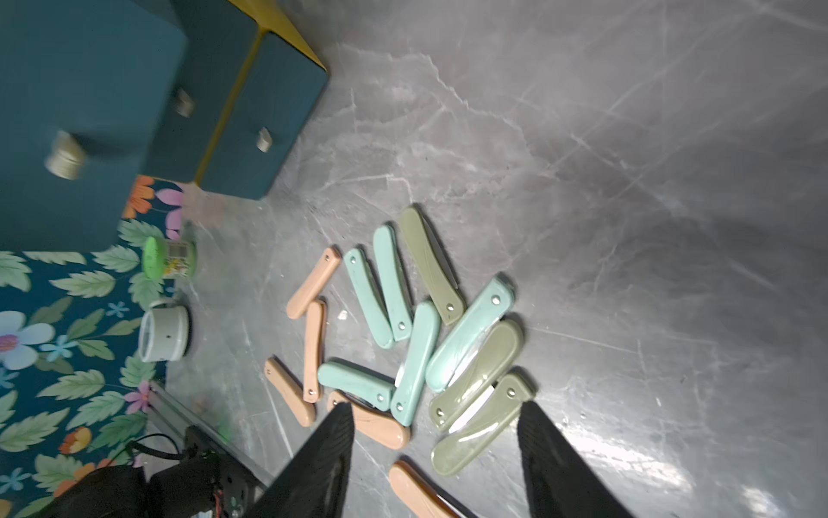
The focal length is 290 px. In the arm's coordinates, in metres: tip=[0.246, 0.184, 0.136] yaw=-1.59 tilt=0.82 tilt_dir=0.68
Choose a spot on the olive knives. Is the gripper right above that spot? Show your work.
Olive knives: pixel (483, 421)
Going straight down, the gripper lands at: (534, 354)
Offset right in the picture ≈ -0.037 m
Offset up in the picture ≈ -0.048 m
Picture right, in the arm's axes = (cos(yaw), sin(yaw)) = (cos(-1.59), sin(-1.59)) = (-0.019, -1.000)
Picture up, in the arm's axes = (-sin(yaw), cos(yaw)) = (1.000, -0.019)
Move = offset right × picture right + offset up × picture up = -0.037 × (-0.019, -1.000) + (-0.048) × (1.000, -0.019) = (-0.047, 0.038) m
New position = tip + move = (0.246, 0.184) + (-0.047, 0.038) = (0.199, 0.222) m
Distance to move = √((-0.047)² + 0.038²) = 0.060 m
Lined up (within 0.02 m)? 0.060 ≥ 0.02, so no
